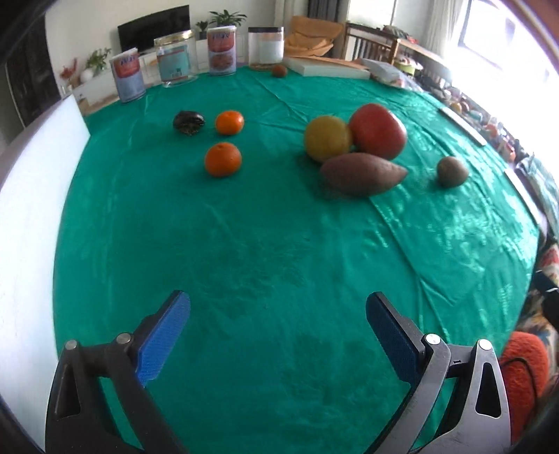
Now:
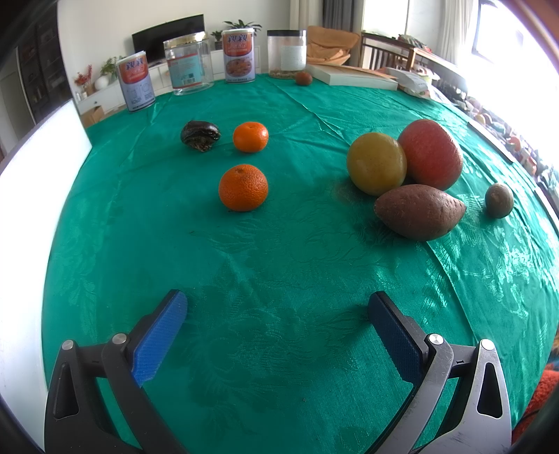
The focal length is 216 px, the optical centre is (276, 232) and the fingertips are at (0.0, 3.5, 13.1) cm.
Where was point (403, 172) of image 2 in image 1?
[348, 144]
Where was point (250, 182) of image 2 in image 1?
[227, 154]
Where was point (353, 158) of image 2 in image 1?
[307, 134]
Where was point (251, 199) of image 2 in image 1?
[227, 166]
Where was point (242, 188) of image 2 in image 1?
[221, 159]
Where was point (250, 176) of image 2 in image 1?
[227, 150]
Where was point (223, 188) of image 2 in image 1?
[207, 160]
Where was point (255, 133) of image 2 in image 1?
[233, 120]
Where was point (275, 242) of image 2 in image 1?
[246, 196]
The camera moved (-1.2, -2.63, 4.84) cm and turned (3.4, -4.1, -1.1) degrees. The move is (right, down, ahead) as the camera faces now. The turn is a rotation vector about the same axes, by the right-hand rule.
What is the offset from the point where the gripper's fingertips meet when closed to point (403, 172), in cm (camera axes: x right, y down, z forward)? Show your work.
Match in image 1: (348, 144)
Lens distortion: too large to triangulate
Depth by eye ≈ 13.6 cm
Right of the camera ≈ 9.4 cm
Down from the camera ≈ -4.4 cm
From the fingertips = (right, down, depth) − fingertips = (9.4, -4.4, 13.6) − (0.0, 3.5, 13.1) = (9.4, -7.9, 0.5) cm
Between the fingers? no
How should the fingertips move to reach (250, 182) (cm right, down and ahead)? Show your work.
Match in image 1: (227, 154)
Lens distortion: too large to triangulate
Depth by eye ≈ 13.8 cm
Right of the camera = (x − centre x) × depth ÷ focal length = (250 − 276) × 13.8 ÷ 216 = -1.7 cm
Down from the camera = (y − centre y) × depth ÷ focal length = (182 − 232) × 13.8 ÷ 216 = -3.2 cm
From the fingertips = (right, down, depth) − fingertips = (-1.7, -3.2, 13.8) − (0.0, 3.5, 13.1) = (-1.7, -6.7, 0.7) cm
Between the fingers? no
